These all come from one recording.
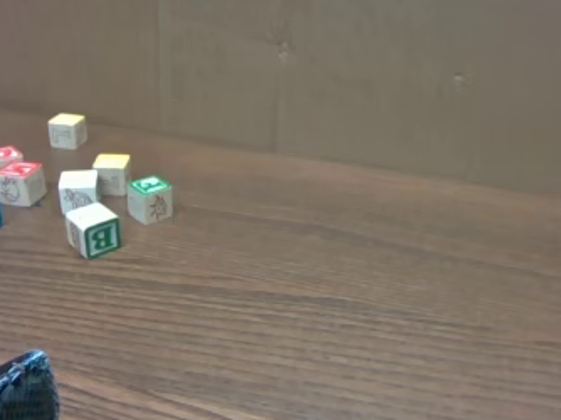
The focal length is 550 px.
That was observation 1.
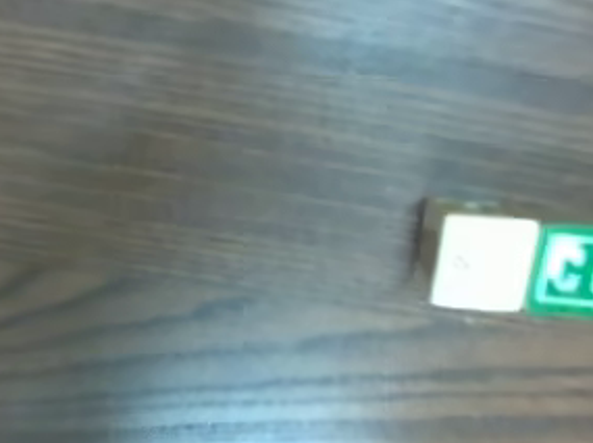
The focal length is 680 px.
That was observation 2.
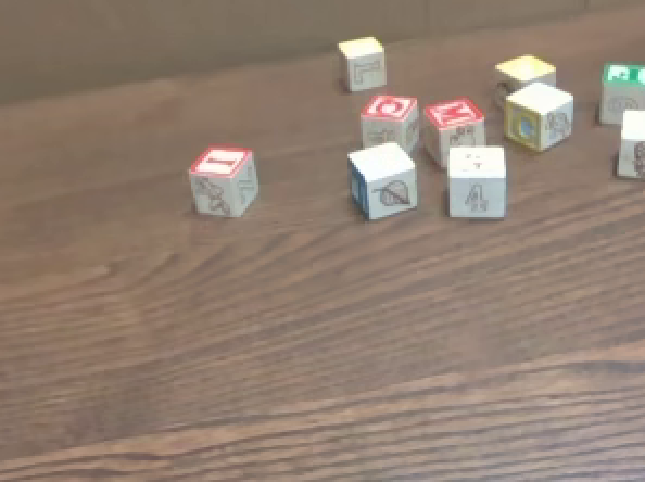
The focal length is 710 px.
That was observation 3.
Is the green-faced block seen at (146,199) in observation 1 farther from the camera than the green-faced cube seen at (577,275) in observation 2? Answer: Yes.
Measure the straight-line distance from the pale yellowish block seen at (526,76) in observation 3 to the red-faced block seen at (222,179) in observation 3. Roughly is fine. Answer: 8 inches.
